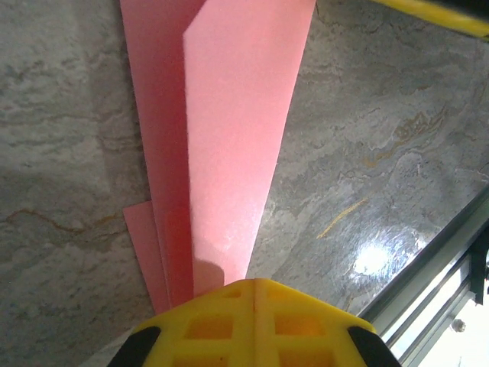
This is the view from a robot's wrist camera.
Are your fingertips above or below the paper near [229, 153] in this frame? Below.
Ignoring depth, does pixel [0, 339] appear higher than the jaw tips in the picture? No.
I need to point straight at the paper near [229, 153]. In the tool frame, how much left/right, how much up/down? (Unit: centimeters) 0.7 centimeters to the left / 4.2 centimeters up.
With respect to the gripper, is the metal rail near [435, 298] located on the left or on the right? Right.
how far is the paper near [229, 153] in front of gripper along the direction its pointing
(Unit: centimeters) 1.3 centimeters.
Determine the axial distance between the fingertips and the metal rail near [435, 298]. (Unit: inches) 3.9 inches.
